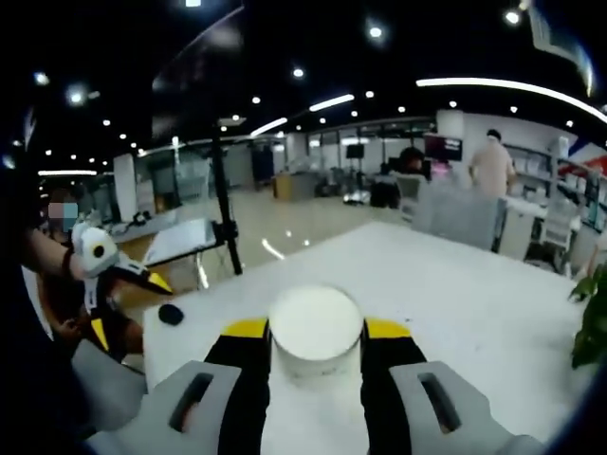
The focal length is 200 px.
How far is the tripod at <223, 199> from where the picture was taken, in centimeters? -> 69.8 cm
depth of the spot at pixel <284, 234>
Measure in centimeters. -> 325.4 cm
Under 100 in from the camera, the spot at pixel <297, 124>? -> no
